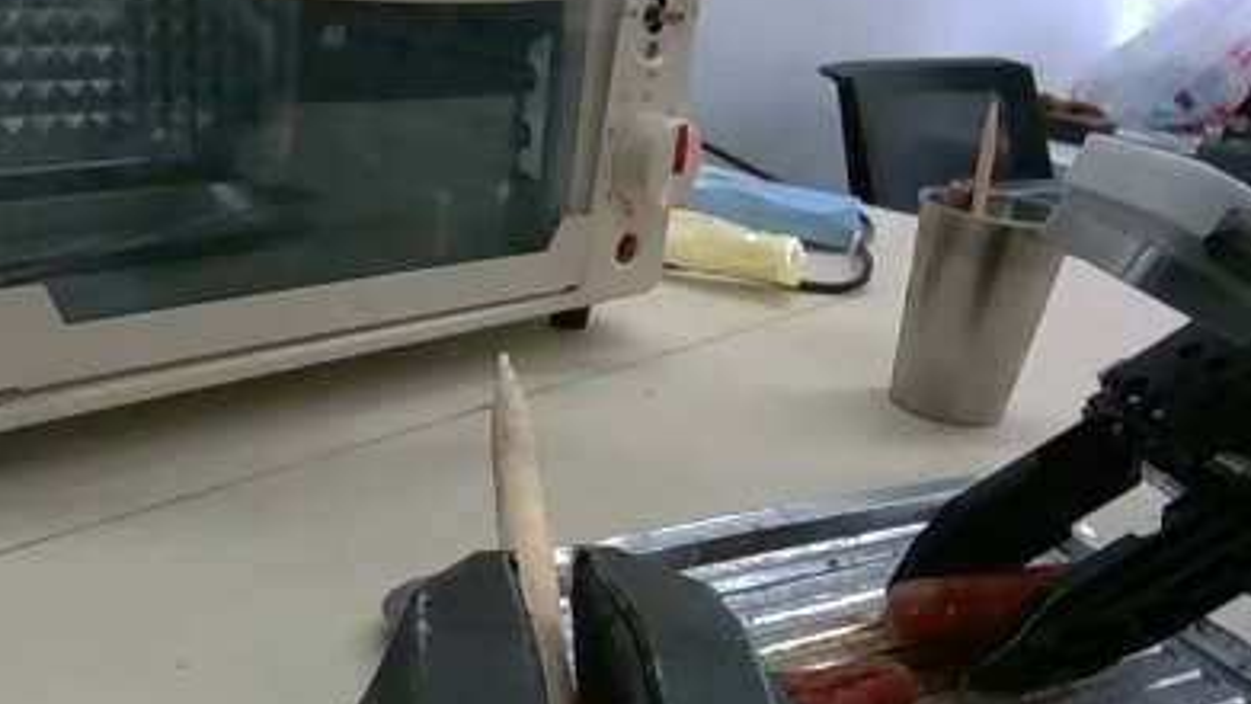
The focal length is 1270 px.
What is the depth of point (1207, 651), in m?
0.34
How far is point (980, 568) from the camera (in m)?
0.35
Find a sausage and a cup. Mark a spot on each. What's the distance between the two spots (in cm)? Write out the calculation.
Sausage: at (852, 702), depth ~ 29.1 cm
Cup: at (987, 270), depth ~ 49.5 cm
Difference in the image plane ~ 18.2 cm
Depth difference = 49.5 - 29.1 = 20.4 cm
Distance = sqrt(difference in the image plane**2 + depth difference**2) = sqrt(18.2**2 + 20.4**2) = 27.3 cm
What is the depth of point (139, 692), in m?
0.30
